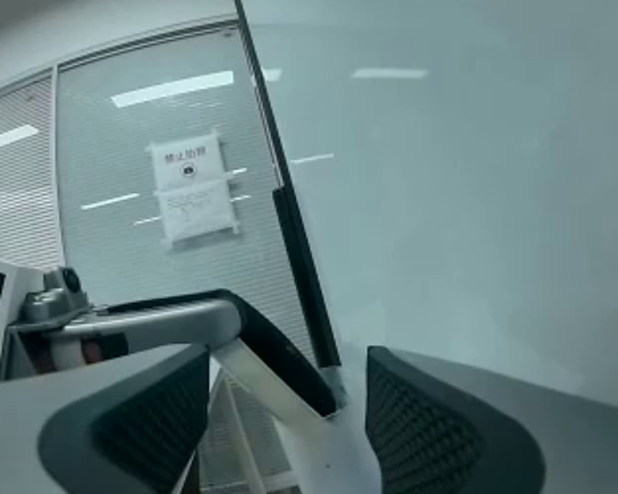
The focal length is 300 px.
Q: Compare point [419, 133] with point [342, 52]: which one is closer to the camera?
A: point [419, 133]
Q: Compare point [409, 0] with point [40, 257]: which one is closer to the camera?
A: point [409, 0]
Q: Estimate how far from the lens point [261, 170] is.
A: 1.285 m
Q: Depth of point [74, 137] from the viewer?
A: 1.131 m
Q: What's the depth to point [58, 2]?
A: 1.093 m
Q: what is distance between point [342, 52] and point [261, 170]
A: 1.207 m
